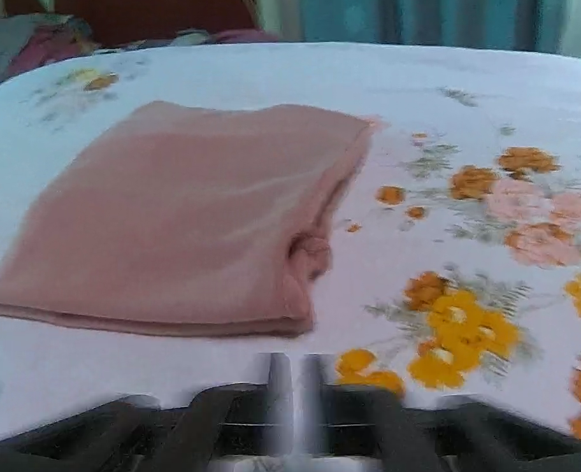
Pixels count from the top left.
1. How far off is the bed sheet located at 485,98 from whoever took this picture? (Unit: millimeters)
Approx. 461 millimeters
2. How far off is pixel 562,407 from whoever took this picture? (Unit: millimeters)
Approx. 191 millimeters
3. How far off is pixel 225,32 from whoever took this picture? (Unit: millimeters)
Approx. 1538 millimeters
